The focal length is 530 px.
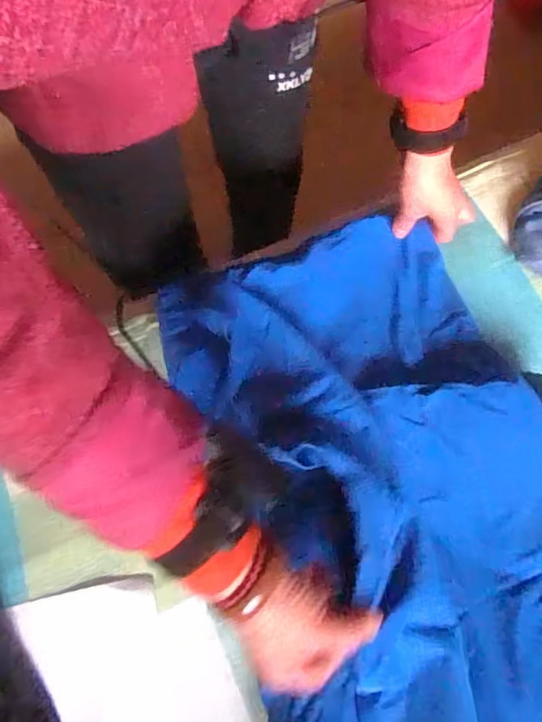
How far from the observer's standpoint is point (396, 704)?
43.5cm

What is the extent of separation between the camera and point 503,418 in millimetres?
465

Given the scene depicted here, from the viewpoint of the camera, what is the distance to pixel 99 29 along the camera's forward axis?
0.502 ft

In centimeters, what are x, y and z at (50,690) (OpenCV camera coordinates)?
(-18.6, 27.9, 51.5)

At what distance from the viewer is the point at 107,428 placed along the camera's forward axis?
29.8cm

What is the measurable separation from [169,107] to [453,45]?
0.738ft

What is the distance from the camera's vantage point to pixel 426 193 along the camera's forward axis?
1.536 feet

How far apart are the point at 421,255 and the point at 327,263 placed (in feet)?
0.329

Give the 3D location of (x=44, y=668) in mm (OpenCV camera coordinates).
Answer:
(-193, 263, 520)

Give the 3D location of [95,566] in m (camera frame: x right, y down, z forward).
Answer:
(-0.156, 0.184, 0.532)

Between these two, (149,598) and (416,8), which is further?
(149,598)

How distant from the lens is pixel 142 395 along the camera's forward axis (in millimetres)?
316

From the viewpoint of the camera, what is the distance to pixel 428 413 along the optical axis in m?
0.481

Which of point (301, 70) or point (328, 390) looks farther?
point (301, 70)

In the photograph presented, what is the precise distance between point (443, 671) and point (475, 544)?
0.097 meters

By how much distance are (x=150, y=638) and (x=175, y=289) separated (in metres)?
0.326

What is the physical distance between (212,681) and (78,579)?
5.91 inches

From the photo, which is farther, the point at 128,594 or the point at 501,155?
the point at 501,155

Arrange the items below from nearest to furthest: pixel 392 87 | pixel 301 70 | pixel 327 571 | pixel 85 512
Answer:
1. pixel 85 512
2. pixel 392 87
3. pixel 327 571
4. pixel 301 70

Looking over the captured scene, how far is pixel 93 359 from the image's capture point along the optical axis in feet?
0.984

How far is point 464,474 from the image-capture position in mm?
469

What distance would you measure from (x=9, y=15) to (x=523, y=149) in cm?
58.3

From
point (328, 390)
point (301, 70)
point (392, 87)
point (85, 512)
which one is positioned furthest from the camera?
point (301, 70)
